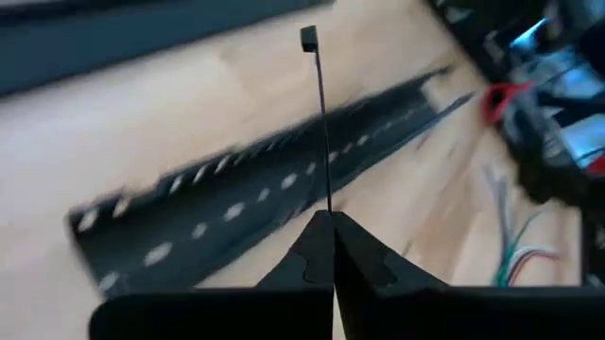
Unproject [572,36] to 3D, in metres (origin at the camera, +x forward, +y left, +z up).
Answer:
(0.284, -0.251, 0.129)

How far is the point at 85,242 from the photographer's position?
0.490ft

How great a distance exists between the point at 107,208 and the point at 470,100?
498mm

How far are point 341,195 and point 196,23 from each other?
186mm

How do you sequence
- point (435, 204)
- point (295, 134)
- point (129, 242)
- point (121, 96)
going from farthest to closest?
1. point (435, 204)
2. point (295, 134)
3. point (121, 96)
4. point (129, 242)

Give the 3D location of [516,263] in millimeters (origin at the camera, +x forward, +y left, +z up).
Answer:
(352, -247, -105)

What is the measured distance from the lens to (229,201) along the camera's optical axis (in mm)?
200

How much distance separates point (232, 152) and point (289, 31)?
16.9 centimetres

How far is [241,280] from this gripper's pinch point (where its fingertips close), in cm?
9.9

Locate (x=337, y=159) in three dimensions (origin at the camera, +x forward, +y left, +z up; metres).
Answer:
(0.271, -0.028, 0.012)

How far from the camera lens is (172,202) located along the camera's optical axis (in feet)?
0.592

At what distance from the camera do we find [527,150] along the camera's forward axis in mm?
464

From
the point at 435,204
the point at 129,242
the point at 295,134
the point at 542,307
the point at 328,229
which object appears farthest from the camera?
the point at 435,204

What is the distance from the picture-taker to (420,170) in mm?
329

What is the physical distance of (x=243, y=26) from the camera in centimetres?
27.9

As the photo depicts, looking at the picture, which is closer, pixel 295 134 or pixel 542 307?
pixel 542 307

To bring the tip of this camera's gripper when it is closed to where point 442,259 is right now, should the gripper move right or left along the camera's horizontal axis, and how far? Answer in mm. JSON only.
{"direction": "right", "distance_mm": 122}

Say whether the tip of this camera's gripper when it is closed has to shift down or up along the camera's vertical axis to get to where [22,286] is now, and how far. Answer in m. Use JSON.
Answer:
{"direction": "down", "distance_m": 0.030}

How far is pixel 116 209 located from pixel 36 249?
36 mm

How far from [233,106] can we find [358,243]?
184 millimetres

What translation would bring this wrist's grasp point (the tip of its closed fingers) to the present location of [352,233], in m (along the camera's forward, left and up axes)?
(-0.025, -0.003, 0.002)

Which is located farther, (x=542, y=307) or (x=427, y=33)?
(x=427, y=33)

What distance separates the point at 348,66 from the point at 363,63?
3.2 cm

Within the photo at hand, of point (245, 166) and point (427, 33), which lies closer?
point (245, 166)

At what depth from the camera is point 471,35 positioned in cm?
54.2

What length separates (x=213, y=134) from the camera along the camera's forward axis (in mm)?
215

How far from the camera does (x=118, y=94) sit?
18.9 cm
